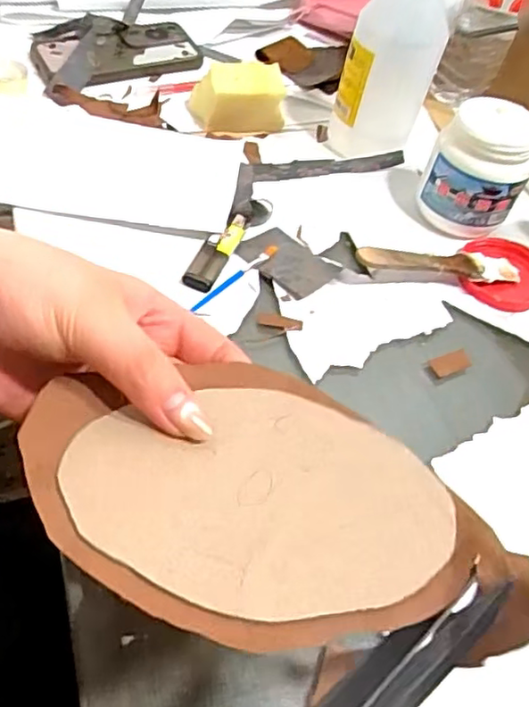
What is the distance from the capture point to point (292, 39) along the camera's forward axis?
688 millimetres

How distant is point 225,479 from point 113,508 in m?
0.04

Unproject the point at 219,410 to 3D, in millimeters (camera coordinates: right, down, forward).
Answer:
(-17, 21, 241)

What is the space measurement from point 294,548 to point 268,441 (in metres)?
0.04

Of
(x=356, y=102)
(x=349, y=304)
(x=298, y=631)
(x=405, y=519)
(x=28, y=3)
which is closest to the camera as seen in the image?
(x=298, y=631)

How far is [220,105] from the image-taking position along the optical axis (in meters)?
0.54

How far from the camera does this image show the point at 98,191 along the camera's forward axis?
58.2cm

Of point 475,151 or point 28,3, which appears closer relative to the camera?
point 475,151

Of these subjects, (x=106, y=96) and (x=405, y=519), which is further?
(x=106, y=96)

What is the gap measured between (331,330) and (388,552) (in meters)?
0.25

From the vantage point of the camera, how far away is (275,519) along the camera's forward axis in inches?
8.09

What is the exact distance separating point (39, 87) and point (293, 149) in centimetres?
24.8

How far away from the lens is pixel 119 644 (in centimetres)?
30.6

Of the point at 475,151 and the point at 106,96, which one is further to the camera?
the point at 106,96

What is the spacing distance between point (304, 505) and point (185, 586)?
4.7 cm

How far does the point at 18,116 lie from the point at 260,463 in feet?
1.49

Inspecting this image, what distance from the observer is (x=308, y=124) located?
602 millimetres

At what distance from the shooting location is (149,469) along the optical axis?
21.8 cm

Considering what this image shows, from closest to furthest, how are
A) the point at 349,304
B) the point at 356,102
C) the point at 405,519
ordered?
the point at 405,519 < the point at 349,304 < the point at 356,102

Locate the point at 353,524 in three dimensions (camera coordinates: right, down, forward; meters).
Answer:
(0.029, 0.055, 0.209)

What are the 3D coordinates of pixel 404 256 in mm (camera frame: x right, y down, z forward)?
(104, -72, 466)

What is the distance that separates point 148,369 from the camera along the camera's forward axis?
0.22 meters

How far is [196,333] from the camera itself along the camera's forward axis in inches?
11.00
